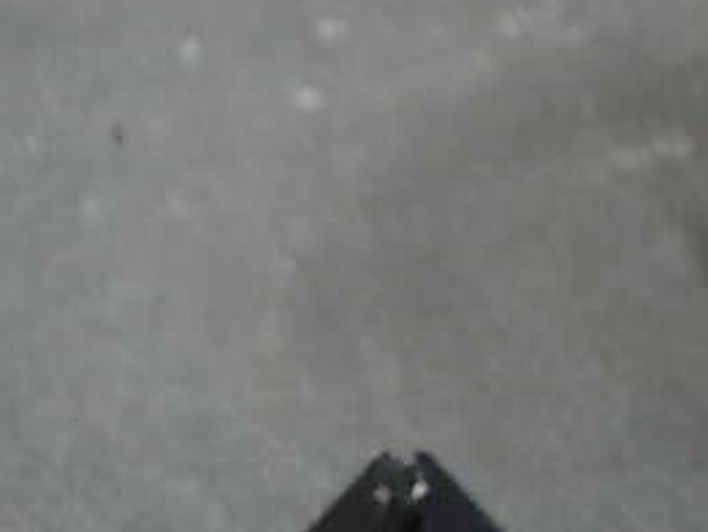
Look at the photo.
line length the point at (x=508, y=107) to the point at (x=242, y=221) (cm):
12.1
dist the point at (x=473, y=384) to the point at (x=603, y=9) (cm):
26.8
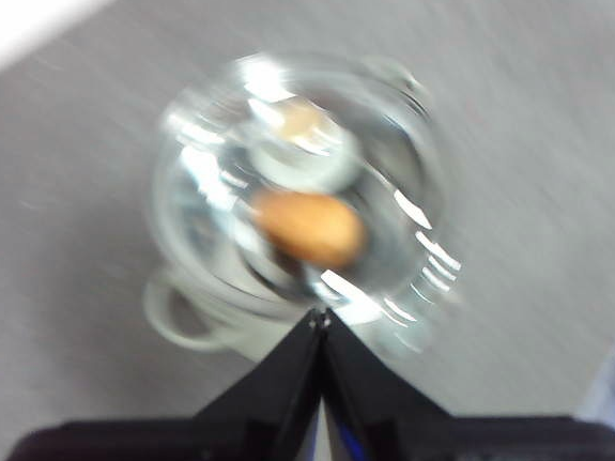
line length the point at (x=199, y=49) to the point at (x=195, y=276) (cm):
39.9
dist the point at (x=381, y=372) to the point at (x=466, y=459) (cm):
4.2
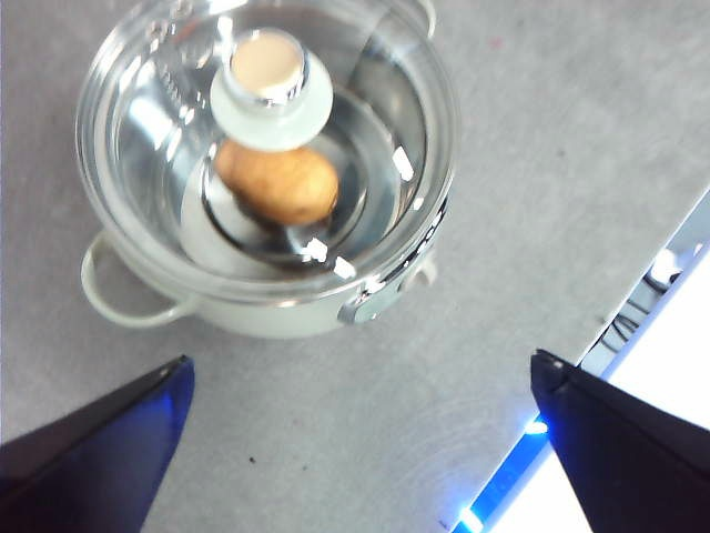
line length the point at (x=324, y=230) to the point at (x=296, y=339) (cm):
9.7
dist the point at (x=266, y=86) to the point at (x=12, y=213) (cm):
31.7
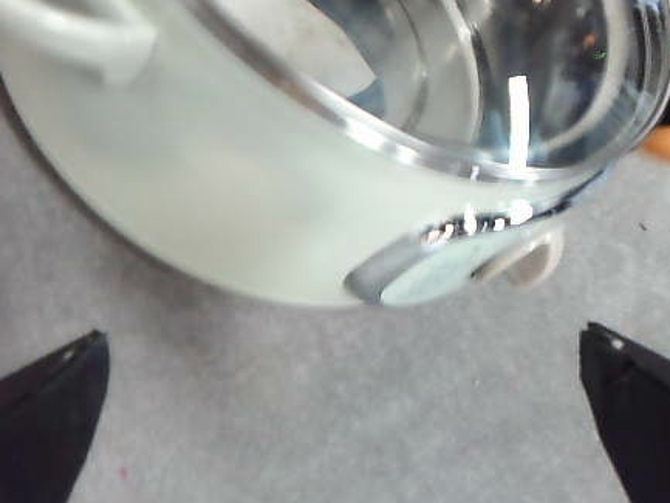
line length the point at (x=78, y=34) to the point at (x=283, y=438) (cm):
18.0
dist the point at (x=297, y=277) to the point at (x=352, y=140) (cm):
8.0
